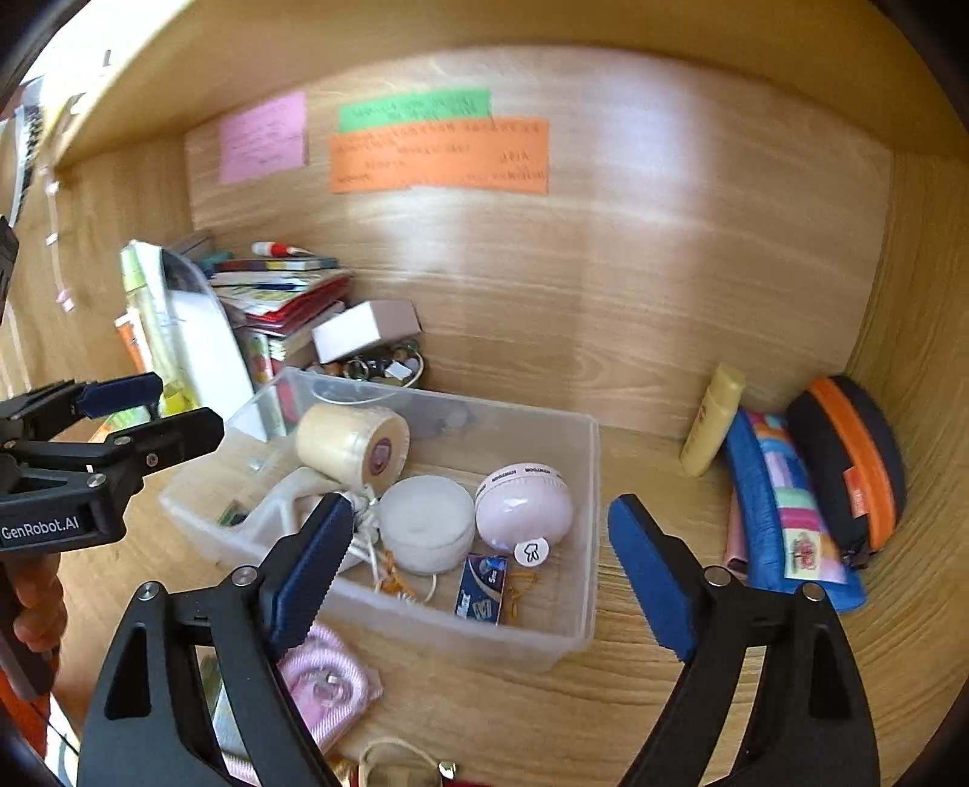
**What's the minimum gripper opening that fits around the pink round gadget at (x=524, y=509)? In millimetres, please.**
That'd be about 59 millimetres.

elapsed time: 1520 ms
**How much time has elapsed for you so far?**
The elapsed time is 1520 ms.

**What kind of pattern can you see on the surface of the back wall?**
The back wall has a wood grain pattern.

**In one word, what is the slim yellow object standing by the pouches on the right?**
Bottle

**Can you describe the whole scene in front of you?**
I'm looking into a wooden shelf or cabinet space with a clear plastic container holding several small items in the middle. There is a pile of papers and other things on the left, and some pouches and a yellow bottle on the right. Colored paper notes are stuck to the back wall, and black gripper parts show at the front and left.

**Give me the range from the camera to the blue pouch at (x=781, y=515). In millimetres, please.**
Its depth is about 180 millimetres.

